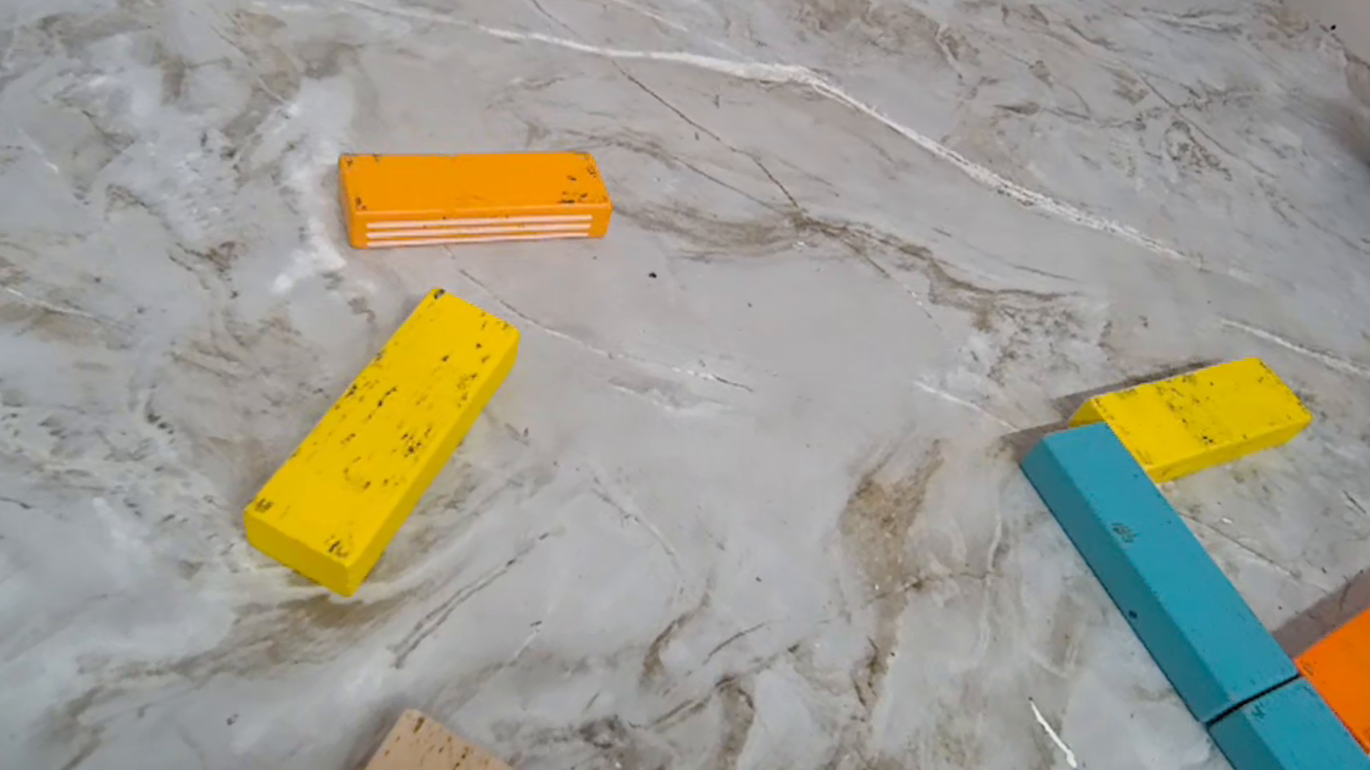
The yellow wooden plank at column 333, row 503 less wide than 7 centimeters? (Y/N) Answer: Y
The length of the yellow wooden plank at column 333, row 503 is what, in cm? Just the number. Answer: 8.8
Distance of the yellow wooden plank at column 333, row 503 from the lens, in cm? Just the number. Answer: 23.6
